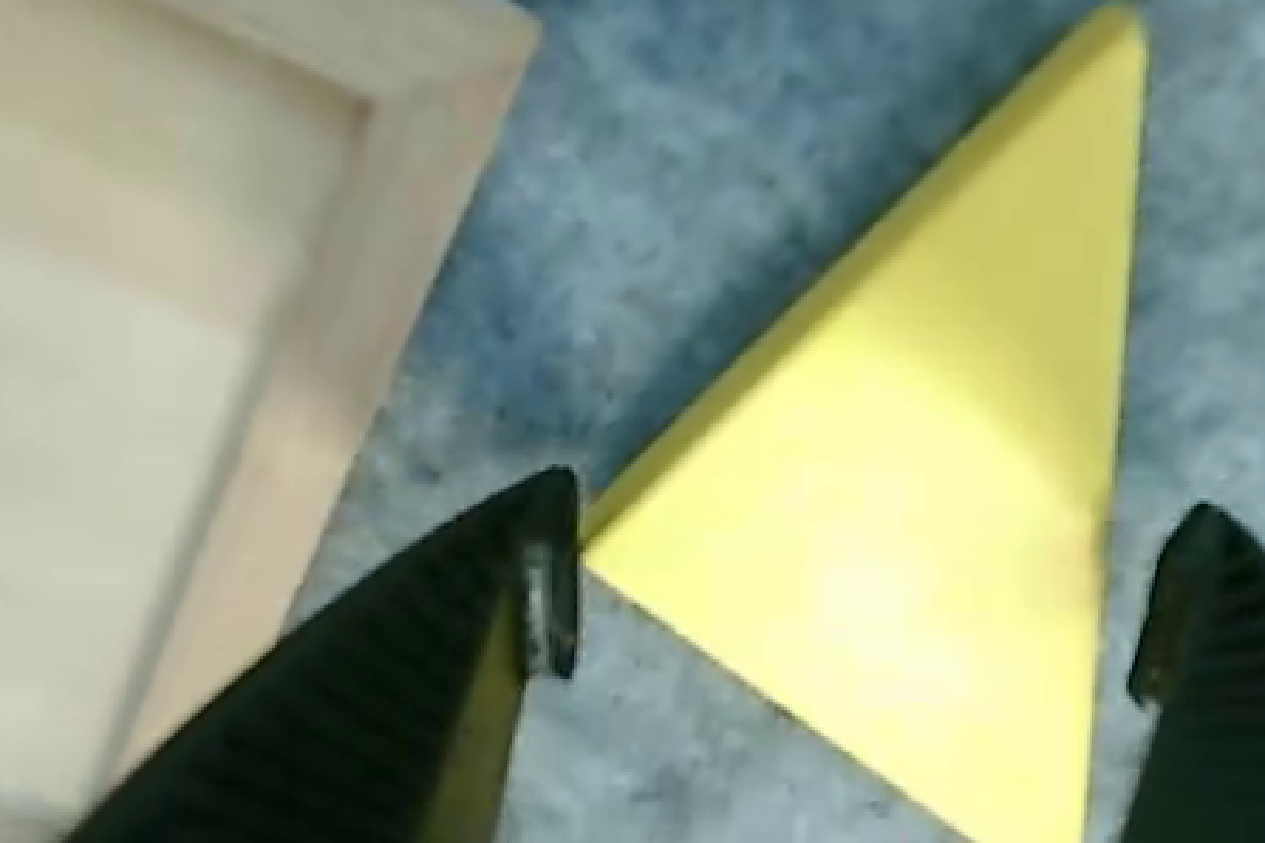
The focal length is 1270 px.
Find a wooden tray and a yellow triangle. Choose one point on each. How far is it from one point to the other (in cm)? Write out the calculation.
Wooden tray: pixel (106, 142), depth ≈ 11.2 cm
Yellow triangle: pixel (867, 524), depth ≈ 11.3 cm
Difference across the image ≈ 7.5 cm
Depth difference = 11.3 - 11.2 = 0.1 cm
Distance = sqrt(difference across the image^2 + depth difference^2) = sqrt(7.5^2 + 0.1^2) = 7.5 cm
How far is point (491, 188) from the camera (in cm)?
11.5
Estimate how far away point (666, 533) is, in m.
0.116
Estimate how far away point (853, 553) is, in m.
0.114
